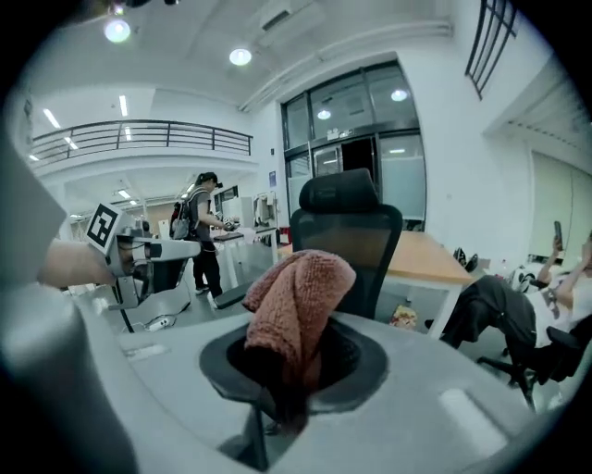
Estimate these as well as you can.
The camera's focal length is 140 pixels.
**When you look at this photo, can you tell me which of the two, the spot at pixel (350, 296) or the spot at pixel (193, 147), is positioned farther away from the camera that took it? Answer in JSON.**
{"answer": "spot at pixel (193, 147)"}

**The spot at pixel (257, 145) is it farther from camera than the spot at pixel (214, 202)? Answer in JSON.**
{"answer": false}

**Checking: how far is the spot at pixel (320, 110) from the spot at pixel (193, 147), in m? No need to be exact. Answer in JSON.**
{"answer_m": 3.4}

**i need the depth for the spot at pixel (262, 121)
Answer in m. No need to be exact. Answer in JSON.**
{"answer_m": 3.6}

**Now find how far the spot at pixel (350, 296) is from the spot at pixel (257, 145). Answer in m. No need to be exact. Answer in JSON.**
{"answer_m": 4.9}

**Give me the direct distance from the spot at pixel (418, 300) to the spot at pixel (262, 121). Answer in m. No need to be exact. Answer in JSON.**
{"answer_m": 5.5}

